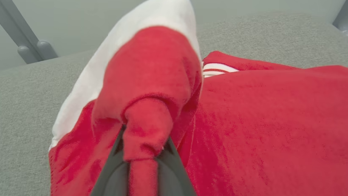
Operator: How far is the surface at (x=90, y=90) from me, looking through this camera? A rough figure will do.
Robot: 6 inches
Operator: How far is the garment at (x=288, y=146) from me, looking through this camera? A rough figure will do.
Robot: 7 inches
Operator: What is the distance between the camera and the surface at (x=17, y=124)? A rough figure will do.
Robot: 9 inches
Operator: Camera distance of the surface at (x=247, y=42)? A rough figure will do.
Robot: 13 inches
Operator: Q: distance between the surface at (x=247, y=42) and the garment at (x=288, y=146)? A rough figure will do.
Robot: 7 inches
